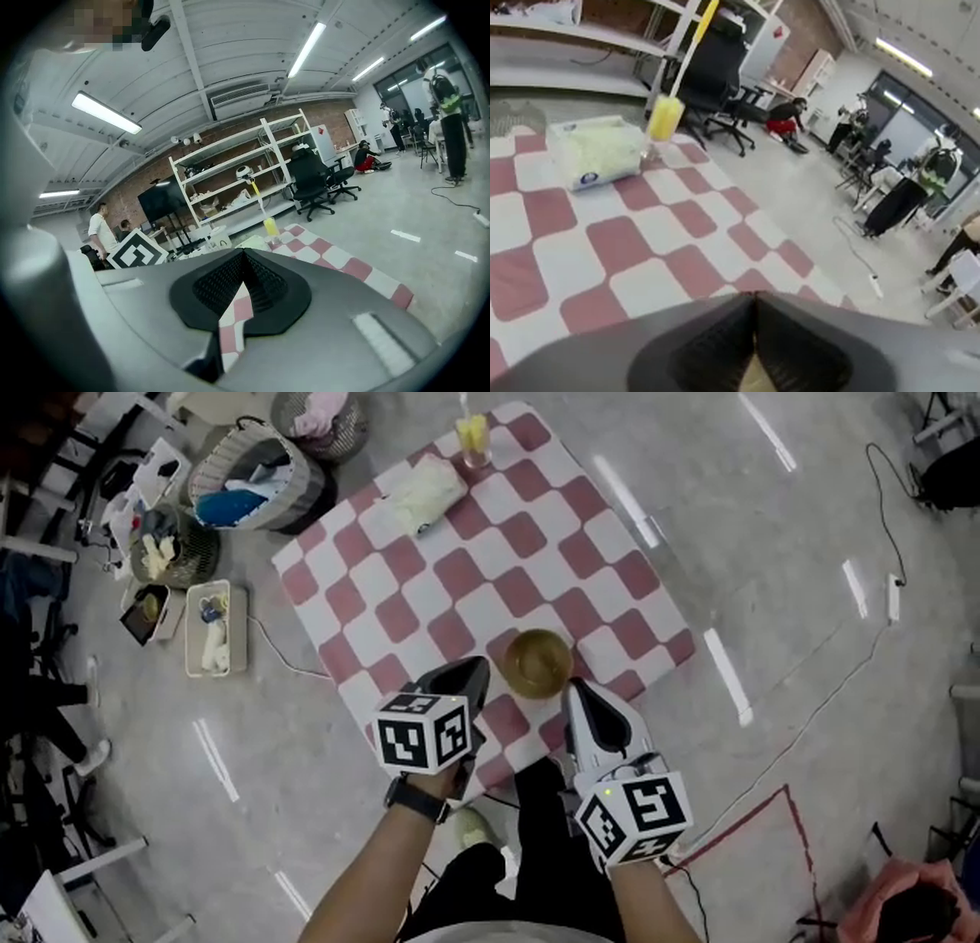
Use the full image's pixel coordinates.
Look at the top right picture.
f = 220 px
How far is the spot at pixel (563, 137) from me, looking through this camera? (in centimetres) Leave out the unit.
26.7

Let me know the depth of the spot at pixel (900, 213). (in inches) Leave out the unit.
88.1

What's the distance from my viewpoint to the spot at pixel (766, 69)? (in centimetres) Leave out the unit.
273.5

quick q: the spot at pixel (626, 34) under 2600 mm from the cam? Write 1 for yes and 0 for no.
1

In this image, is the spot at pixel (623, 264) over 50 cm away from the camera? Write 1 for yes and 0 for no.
0

